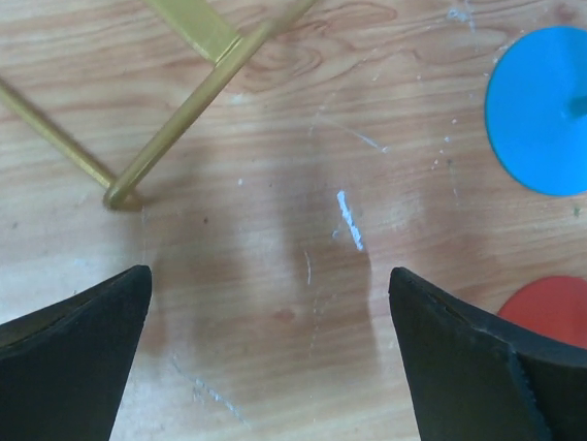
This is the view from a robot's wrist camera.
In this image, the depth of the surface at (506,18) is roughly 0.178 meters.
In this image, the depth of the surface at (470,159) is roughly 0.176 meters.
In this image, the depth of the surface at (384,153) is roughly 0.170 meters.
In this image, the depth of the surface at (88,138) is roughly 0.151 meters.
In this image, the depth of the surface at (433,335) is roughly 0.107 meters.
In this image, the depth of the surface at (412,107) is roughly 0.171 meters.
